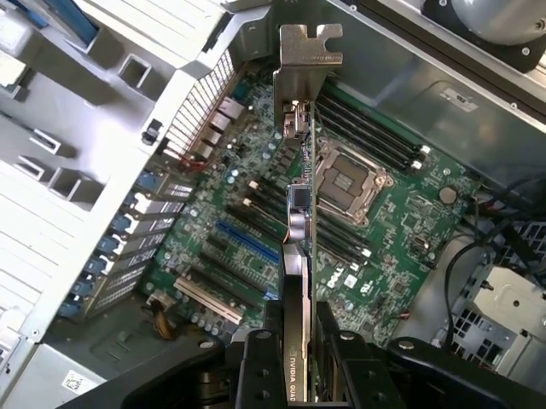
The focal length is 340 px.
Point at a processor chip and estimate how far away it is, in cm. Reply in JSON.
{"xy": [351, 179], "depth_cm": 39.0}
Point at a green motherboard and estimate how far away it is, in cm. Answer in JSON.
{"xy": [220, 249], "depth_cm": 38.7}
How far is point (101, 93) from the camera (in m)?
0.40
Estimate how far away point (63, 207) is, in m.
0.41
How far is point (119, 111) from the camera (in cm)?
40.8
